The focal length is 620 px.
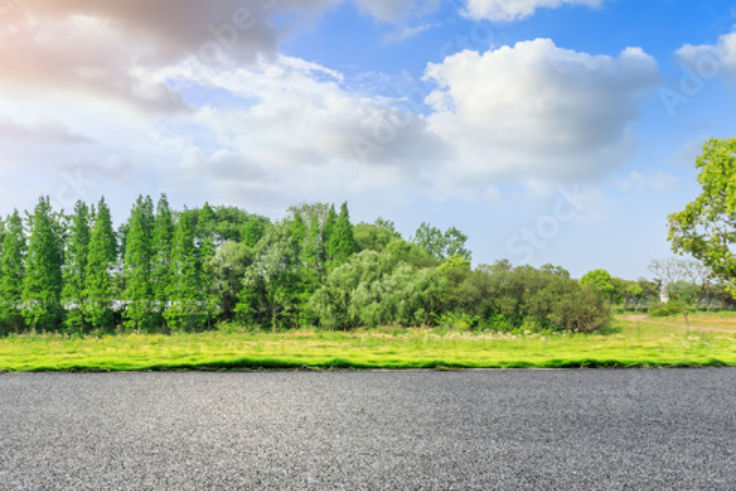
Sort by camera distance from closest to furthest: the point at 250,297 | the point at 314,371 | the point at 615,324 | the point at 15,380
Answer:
the point at 15,380, the point at 314,371, the point at 615,324, the point at 250,297

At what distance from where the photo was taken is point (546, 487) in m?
4.77

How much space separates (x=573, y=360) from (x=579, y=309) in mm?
20142

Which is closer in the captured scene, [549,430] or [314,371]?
[549,430]

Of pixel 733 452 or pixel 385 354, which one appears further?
pixel 385 354

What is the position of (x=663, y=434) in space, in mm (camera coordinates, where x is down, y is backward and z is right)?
(2122, -6786, 3240)

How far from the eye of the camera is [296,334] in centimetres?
3476

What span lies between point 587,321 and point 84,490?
31.6 metres

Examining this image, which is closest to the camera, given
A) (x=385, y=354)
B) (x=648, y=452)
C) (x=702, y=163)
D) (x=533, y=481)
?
(x=533, y=481)

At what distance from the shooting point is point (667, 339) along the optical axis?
81.1 feet

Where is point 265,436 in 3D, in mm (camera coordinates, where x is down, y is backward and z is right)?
(2073, -6386, -1106)

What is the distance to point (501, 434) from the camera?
21.9 ft

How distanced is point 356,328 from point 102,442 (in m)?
31.3

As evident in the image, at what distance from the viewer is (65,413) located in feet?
24.8

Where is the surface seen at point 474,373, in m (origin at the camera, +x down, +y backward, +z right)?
(2.69, -12.59, 2.17)

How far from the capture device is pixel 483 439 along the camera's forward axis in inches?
254

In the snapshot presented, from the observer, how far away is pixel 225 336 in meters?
36.1

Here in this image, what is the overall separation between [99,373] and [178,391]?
356 cm

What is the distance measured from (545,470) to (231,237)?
2564 inches

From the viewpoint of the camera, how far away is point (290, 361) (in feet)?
44.0

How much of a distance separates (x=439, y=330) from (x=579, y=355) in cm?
1920

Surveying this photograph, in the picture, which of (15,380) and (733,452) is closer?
(733,452)

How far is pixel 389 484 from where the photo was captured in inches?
187
